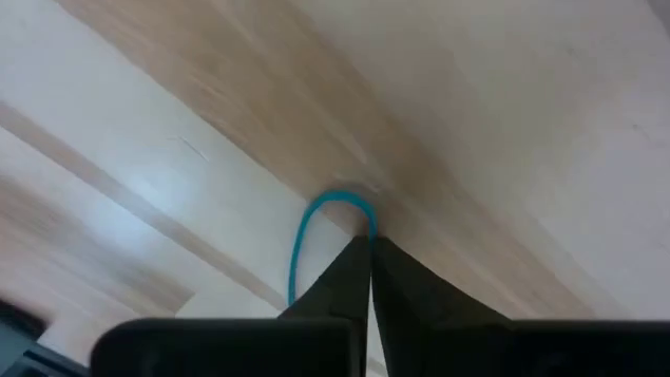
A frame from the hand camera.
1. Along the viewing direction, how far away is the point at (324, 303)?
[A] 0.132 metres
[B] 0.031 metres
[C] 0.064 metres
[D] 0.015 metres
C
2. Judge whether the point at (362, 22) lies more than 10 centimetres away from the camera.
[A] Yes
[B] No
B
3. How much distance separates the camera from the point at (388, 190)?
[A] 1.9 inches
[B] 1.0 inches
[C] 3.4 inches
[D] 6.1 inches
C
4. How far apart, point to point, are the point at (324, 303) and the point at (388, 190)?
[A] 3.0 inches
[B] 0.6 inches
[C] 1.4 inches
C
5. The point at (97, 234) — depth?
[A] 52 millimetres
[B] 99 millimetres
B
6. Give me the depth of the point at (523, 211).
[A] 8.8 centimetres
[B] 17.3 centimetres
A
